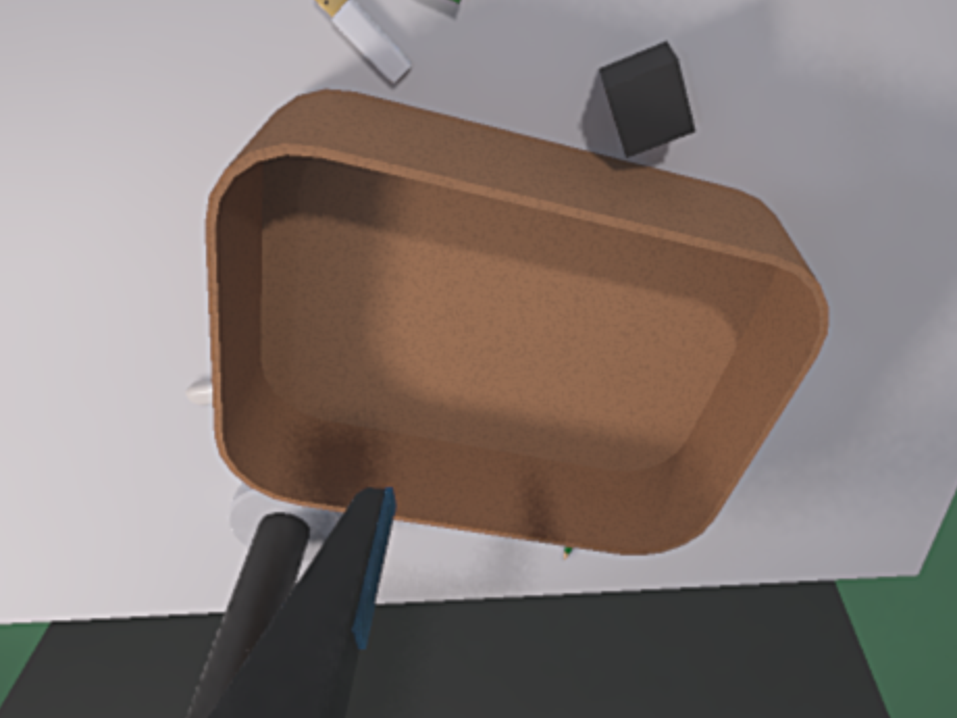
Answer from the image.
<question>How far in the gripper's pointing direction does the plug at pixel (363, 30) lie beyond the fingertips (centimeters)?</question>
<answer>29.7</answer>
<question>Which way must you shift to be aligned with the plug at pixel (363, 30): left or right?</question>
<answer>left</answer>
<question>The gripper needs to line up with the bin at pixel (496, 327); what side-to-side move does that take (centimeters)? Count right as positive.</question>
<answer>-6.0</answer>
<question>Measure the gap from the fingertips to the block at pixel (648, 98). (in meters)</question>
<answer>0.274</answer>
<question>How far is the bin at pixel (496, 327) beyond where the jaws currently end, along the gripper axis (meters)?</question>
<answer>0.295</answer>
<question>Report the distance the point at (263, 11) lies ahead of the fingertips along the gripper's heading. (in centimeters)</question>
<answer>30.3</answer>
